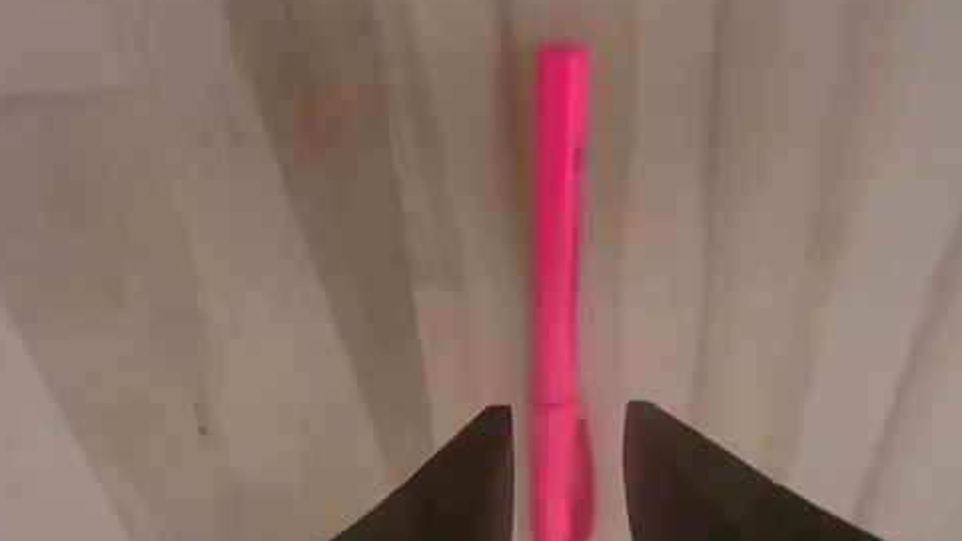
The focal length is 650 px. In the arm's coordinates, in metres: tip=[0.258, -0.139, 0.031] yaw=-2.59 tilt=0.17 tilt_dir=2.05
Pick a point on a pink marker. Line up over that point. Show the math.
Pink marker: pixel (557, 256)
Where the gripper would land: (561, 316)
Offset right in the picture: about -0.001 m
Offset up in the picture: about 0.015 m
Picture right, in the arm's axes = (cos(yaw), sin(yaw)) = (cos(-2.59), sin(-2.59)) = (-0.852, -0.524)
Picture up, in the arm's axes = (-sin(yaw), cos(yaw)) = (0.524, -0.852)
Move = offset right * picture right + offset up * picture up = -0.001 * (-0.852, -0.524) + 0.015 * (0.524, -0.852) = (0.009, -0.012) m
New position = tip + move = (0.258, -0.139) + (0.009, -0.012) = (0.267, -0.151) m
Distance to move = sqrt(0.009^2 + (-0.012)^2) = 0.015 m
Lined up already (within 0.02 m)? 0.015 < 0.02, so yes
